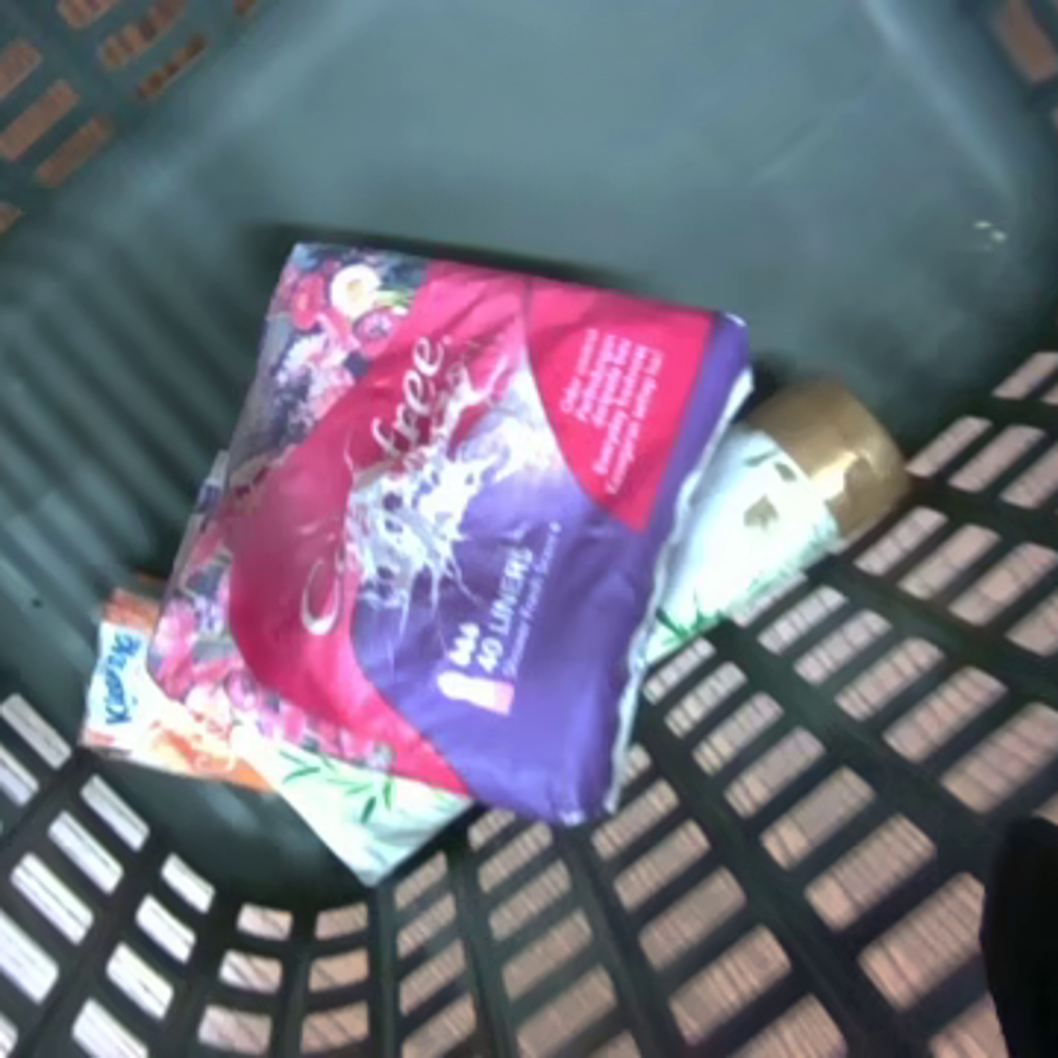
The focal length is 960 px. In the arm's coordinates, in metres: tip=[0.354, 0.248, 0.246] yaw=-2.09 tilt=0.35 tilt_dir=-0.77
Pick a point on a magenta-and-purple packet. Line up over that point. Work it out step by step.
Magenta-and-purple packet: at (454, 530)
Spot straight below the gripper: (418, 608)
Offset right in the image ≈ 0.008 m
Offset up in the image ≈ 0.017 m
Image right, in the arm's axes = (cos(yaw), sin(yaw)) = (cos(-2.09), sin(-2.09)) = (-0.496, -0.868)
Image up, in the arm's axes = (-sin(yaw), cos(yaw)) = (0.868, -0.496)
Move = offset right × image right + offset up × image up = 0.008 × (-0.496, -0.868) + 0.017 × (0.868, -0.496) = (0.011, -0.015) m
New position = tip + move = (0.354, 0.248) + (0.011, -0.015) = (0.365, 0.233) m
Length of the move = √(0.011² + (-0.015)²) = 0.019 m
Lined up already (within 0.02 m)? 0.019 < 0.02, so yes
